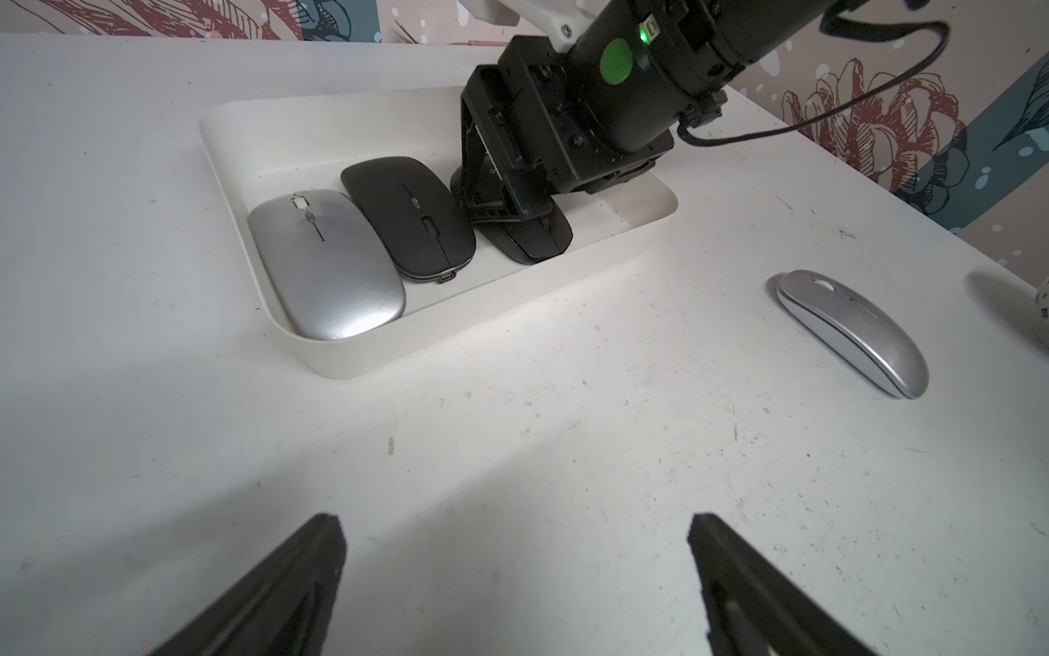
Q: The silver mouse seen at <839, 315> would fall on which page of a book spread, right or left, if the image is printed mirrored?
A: left
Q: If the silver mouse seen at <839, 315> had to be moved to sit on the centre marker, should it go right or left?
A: left
